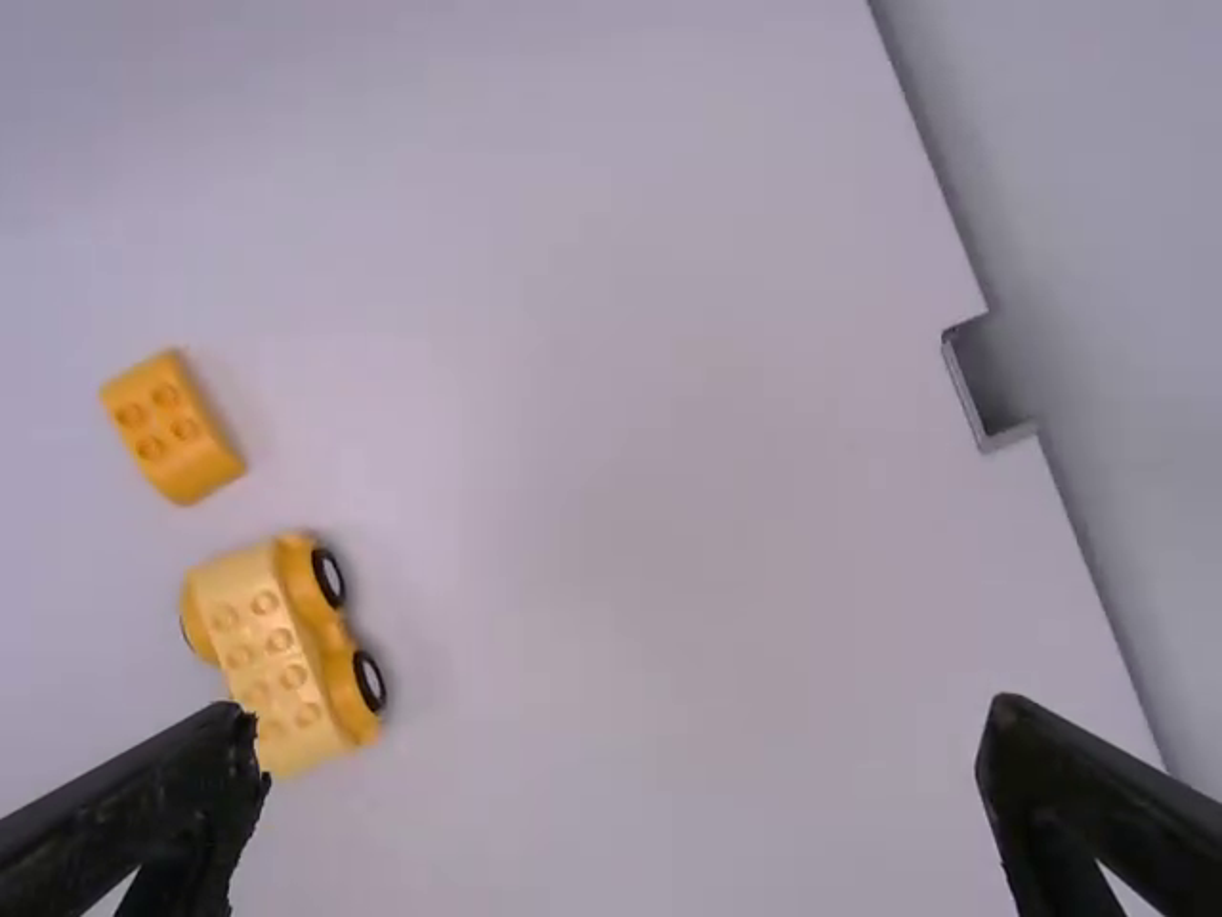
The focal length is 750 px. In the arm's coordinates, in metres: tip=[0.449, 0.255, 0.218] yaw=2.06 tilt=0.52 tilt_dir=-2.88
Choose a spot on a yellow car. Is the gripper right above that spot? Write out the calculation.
Yellow car: pixel (264, 602)
Where the gripper would land: (552, 574)
Offset right in the image ≈ -0.114 m
Offset up in the image ≈ -0.005 m
Image right, in the arm's axes = (cos(yaw), sin(yaw)) = (cos(2.06), sin(2.06)) = (-0.470, 0.883)
Image up, in the arm's axes = (-sin(yaw), cos(yaw)) = (-0.883, -0.470)
Move = offset right × image right + offset up × image up = -0.114 × (-0.470, 0.883) + (-0.005) × (-0.883, -0.470) = (0.058, -0.098) m
Goal = tip + move = (0.449, 0.255) + (0.058, -0.098) = (0.507, 0.157) m
Length of the move = √(0.058² + (-0.098)²) = 0.114 m
Lined up (within 0.02 m)? 0.114 ≥ 0.02, so no
